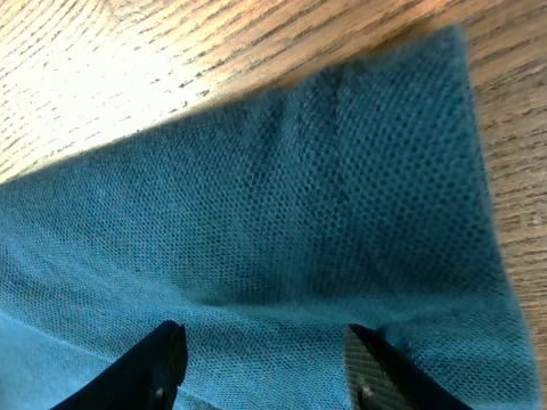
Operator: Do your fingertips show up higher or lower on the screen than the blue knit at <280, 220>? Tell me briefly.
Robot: The fingertips are lower in the image.
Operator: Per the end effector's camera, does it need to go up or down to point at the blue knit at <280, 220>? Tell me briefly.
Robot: Up, in its own frame.
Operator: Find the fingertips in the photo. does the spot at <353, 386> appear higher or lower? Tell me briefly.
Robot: In the photo, the spot at <353, 386> appears lower than the fingertips.
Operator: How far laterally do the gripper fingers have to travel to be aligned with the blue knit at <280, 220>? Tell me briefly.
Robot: 0.4 cm to the right.
